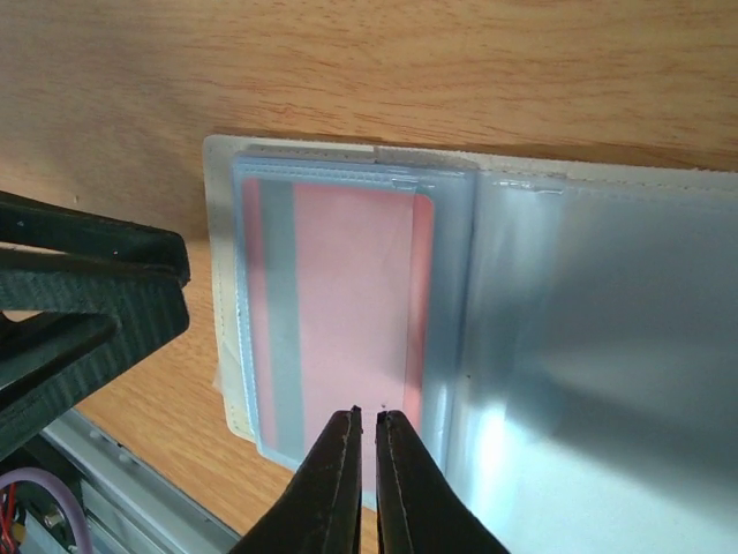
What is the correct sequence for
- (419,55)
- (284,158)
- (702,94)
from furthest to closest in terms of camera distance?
1. (284,158)
2. (419,55)
3. (702,94)

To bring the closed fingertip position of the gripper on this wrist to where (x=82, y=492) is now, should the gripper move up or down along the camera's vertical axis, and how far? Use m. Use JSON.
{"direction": "down", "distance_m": 0.101}

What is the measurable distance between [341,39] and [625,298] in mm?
82

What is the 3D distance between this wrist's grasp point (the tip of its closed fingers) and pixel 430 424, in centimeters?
2.4

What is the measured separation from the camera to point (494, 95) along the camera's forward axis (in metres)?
0.090

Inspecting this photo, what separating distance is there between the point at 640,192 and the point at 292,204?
78mm

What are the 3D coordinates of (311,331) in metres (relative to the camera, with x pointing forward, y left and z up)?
(0.125, 0.015, -0.016)

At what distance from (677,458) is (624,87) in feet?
0.228

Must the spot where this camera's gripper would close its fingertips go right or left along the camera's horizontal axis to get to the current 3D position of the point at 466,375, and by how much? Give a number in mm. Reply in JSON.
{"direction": "right", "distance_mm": 23}

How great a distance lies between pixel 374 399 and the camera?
0.391 feet

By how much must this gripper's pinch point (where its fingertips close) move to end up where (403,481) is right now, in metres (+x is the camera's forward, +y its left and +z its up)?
(-0.030, -0.005, 0.004)

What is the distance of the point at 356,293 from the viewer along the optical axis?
4.47 inches

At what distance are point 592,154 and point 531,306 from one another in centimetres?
3.1

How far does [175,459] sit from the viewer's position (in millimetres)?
206

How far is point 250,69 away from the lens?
12.1cm

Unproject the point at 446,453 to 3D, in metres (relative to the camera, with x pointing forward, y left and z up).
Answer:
(0.113, -0.020, -0.045)

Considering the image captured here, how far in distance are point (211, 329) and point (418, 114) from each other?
0.350 feet

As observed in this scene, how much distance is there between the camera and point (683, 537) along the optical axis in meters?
0.088

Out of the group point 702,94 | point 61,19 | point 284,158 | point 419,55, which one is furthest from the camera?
point 61,19

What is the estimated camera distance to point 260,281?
0.132m

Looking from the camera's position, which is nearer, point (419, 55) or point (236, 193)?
point (419, 55)

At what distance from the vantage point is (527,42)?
85 millimetres

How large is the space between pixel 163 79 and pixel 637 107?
0.131 meters

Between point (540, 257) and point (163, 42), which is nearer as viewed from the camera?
point (540, 257)

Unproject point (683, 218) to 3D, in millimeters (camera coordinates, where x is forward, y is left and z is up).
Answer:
(76, -54, 9)

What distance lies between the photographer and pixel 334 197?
110 millimetres

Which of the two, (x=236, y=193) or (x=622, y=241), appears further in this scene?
(x=236, y=193)
